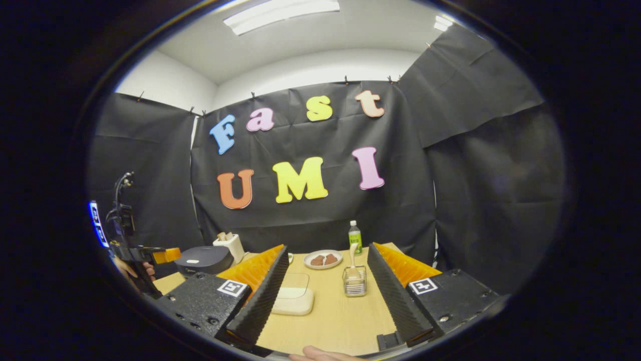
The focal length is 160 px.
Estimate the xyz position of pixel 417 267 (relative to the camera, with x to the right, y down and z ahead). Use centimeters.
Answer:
(7.2, 7.1, 9.0)

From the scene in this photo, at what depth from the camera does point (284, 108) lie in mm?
1139

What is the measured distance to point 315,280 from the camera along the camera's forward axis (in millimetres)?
555

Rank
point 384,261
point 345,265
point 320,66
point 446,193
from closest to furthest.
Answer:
point 384,261 < point 345,265 < point 446,193 < point 320,66

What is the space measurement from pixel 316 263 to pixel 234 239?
484 mm

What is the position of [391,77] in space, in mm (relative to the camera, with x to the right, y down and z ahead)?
(694, -1213, 1180)

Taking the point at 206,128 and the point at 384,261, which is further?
the point at 206,128

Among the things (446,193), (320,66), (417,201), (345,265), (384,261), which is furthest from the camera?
(320,66)

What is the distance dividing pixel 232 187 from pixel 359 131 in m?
1.033

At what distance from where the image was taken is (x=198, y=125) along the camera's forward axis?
41.08 inches

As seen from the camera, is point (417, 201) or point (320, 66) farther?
point (320, 66)

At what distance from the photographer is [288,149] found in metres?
1.105

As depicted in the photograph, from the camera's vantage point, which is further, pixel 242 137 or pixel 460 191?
pixel 242 137

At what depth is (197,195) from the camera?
97.5 centimetres

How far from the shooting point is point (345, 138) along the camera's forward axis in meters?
1.085

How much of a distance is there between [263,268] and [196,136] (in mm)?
1528

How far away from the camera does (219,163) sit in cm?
105.0

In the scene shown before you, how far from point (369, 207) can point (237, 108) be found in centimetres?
140.0

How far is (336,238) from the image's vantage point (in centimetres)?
99.6

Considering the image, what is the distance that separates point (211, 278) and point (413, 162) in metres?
1.175

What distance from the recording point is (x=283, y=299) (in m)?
0.408

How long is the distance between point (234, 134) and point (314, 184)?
0.792 meters

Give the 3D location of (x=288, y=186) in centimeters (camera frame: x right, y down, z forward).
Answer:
(-23.5, 2.3, 107.8)
